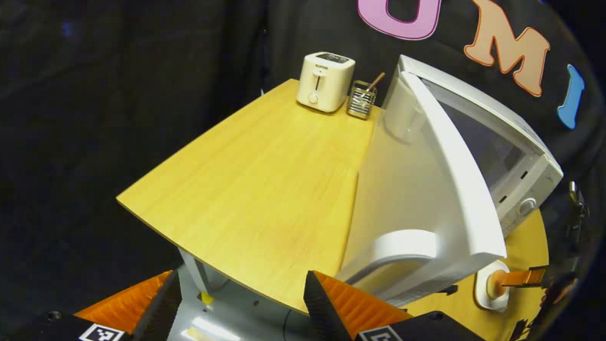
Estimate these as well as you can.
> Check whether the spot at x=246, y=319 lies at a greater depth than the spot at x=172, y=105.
yes
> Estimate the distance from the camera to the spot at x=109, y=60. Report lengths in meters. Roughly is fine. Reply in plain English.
In camera coordinates, the spot at x=109, y=60 has a depth of 0.32 metres.
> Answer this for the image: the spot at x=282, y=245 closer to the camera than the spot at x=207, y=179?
yes
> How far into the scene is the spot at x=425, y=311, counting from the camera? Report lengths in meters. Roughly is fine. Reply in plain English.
The z-distance from the camera to the spot at x=425, y=311 is 0.29 metres.
